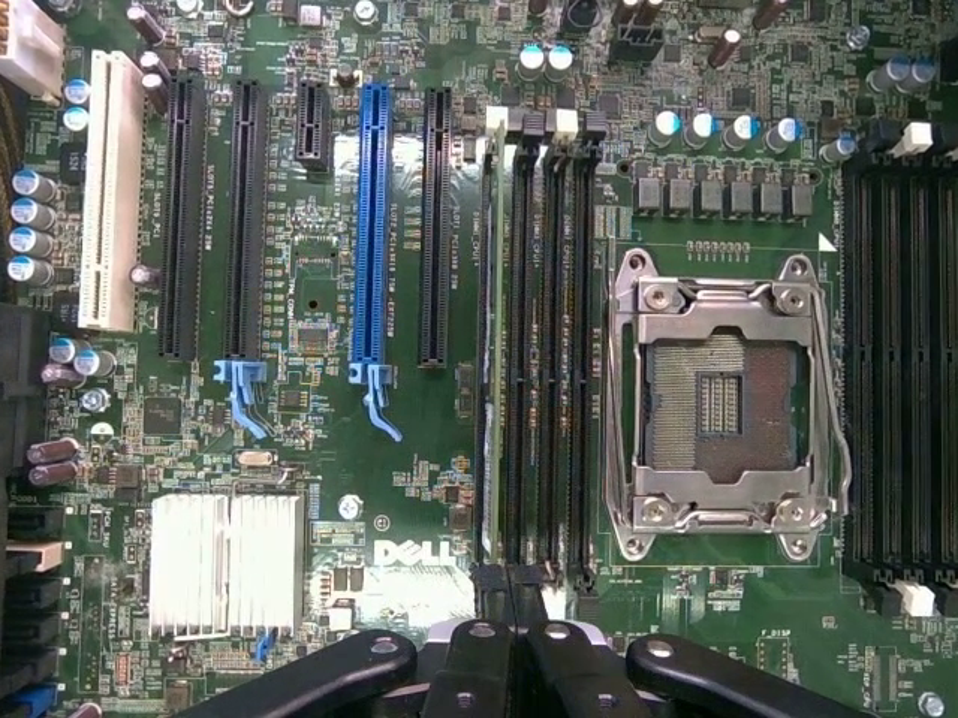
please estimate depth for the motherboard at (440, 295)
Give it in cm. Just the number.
19.4
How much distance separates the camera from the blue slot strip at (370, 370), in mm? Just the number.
183
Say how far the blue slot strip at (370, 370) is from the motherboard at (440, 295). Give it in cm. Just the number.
3.4
